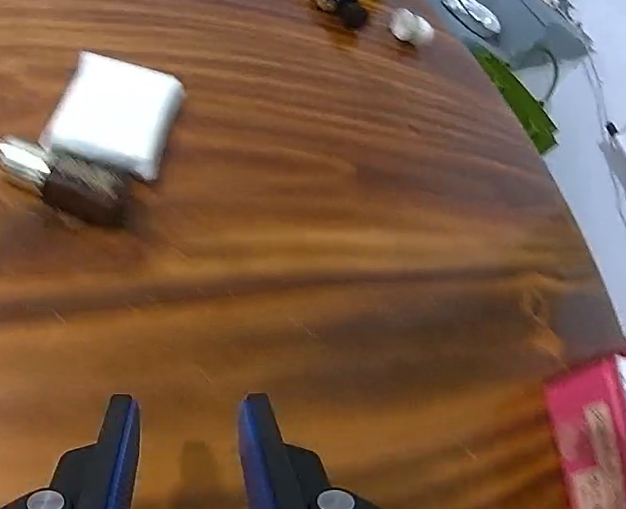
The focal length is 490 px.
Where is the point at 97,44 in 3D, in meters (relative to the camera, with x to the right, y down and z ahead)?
(-0.125, -0.132, 0.259)

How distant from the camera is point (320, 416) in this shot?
0.203 m

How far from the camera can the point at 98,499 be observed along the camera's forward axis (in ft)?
0.225

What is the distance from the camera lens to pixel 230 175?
24.9 centimetres

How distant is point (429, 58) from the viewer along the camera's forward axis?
1.543 feet

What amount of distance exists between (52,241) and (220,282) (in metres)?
0.076

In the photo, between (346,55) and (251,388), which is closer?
(251,388)

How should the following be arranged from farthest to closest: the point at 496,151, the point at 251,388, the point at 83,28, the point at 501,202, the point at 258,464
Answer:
the point at 496,151
the point at 501,202
the point at 83,28
the point at 251,388
the point at 258,464

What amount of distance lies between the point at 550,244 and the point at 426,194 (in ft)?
0.499

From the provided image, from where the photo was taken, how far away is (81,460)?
81 millimetres

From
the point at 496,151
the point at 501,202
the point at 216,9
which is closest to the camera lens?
the point at 216,9

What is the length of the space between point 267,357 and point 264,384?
0.040 feet

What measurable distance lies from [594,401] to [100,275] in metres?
0.286

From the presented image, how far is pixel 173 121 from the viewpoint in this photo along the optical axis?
0.826 feet

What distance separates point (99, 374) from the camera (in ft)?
0.543

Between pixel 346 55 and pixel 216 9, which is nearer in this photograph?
pixel 216 9

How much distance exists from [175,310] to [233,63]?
0.614ft

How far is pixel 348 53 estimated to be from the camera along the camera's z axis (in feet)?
1.269

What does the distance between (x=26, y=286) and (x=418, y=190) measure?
24.8 centimetres

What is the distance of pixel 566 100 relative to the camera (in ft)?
4.225

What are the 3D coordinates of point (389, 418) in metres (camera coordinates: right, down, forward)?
(0.039, 0.075, 0.220)

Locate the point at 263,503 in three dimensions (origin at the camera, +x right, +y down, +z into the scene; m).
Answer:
(-0.007, 0.046, 0.082)

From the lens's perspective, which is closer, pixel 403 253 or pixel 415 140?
pixel 403 253
